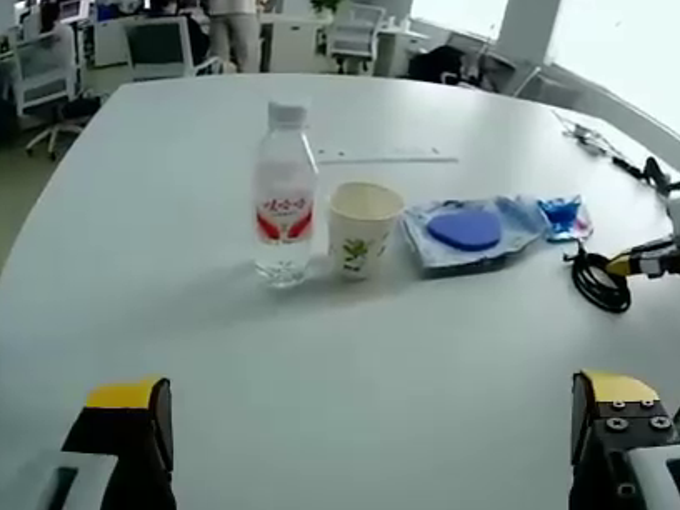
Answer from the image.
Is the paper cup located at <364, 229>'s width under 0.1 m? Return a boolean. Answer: true
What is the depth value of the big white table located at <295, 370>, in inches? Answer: 10.4 in
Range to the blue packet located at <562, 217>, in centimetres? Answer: 51.3 cm
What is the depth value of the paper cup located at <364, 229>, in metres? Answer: 0.321 m
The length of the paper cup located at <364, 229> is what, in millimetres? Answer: 96 mm
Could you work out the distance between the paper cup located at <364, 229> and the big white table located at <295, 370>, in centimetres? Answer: 13.8 cm
